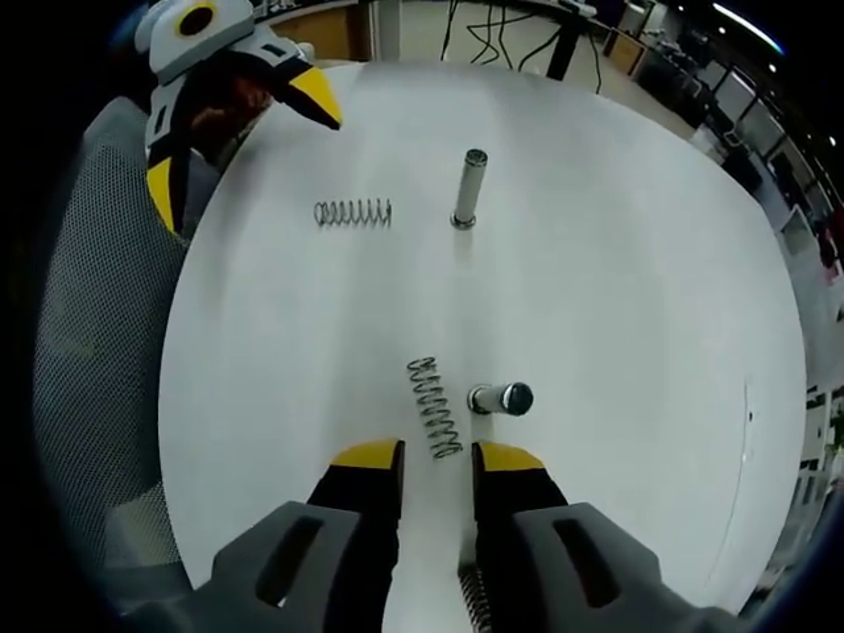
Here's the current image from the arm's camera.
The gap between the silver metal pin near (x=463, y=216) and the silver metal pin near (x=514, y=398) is 0.100 m.
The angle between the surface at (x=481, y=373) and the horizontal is 0 deg.
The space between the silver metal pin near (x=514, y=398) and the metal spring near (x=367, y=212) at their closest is 0.115 m.
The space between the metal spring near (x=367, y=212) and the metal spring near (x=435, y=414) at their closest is 0.090 m.
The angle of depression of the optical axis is 72 deg.
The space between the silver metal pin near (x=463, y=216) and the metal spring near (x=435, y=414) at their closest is 0.086 m.
